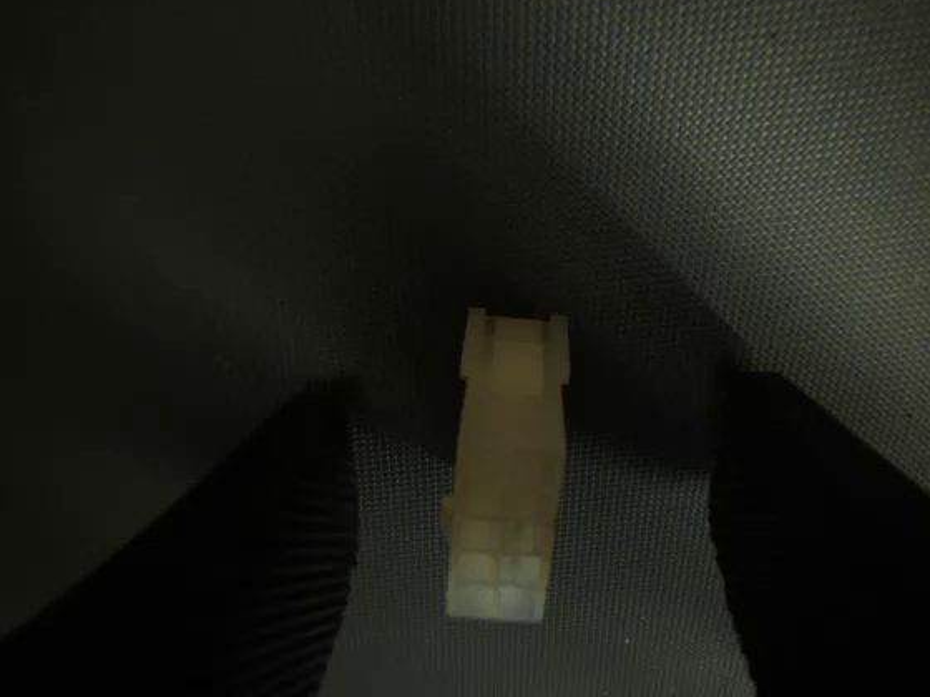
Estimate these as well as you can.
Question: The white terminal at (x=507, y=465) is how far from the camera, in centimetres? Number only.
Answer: 10.7

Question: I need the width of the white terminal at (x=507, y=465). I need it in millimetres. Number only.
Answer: 11

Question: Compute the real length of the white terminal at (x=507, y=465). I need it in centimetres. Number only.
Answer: 3.5

